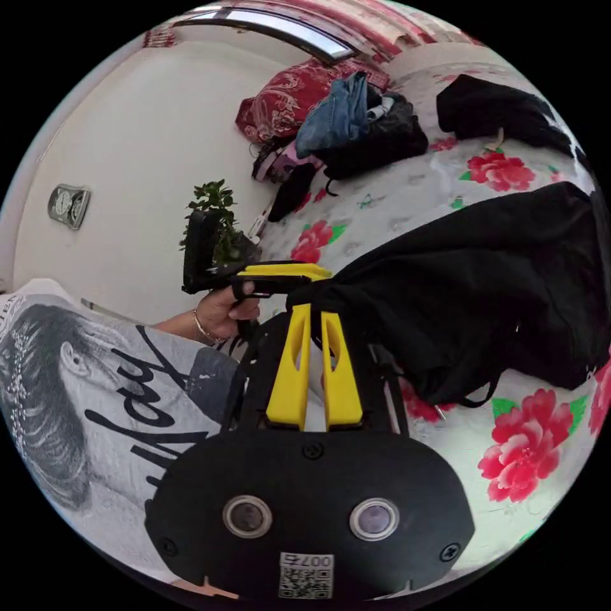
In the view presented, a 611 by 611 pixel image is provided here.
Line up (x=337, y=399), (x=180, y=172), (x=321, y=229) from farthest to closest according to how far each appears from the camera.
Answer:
(x=180, y=172) → (x=321, y=229) → (x=337, y=399)

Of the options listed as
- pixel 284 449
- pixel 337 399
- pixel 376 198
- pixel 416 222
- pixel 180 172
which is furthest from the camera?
pixel 180 172

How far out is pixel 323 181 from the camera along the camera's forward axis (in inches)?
27.09

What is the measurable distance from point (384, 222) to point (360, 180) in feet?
0.855

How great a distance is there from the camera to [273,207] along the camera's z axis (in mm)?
913

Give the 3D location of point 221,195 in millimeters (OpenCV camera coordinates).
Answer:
(-387, -528, 658)

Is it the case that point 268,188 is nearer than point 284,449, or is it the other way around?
point 284,449

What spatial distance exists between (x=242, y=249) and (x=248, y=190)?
25.91 inches

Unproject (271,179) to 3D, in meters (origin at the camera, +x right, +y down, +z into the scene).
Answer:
(-0.238, -0.910, 1.015)

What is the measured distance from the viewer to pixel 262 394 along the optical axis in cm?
6.6

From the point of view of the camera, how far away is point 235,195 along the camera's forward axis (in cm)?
106.7

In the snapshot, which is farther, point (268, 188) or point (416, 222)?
point (268, 188)

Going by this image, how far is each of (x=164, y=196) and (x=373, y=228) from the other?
1.361m

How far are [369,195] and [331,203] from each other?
6.95 inches

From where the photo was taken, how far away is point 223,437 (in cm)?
4.7

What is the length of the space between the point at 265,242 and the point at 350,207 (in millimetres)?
649

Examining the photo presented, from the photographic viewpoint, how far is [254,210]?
1177 mm

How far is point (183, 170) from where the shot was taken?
82.7 centimetres

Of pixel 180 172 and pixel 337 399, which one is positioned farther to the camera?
pixel 180 172

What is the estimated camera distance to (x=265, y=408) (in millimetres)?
62

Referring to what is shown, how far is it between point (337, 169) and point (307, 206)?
0.244 metres

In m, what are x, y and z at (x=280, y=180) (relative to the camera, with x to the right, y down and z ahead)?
(-0.170, -0.886, 1.008)

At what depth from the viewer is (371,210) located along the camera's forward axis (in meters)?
0.399
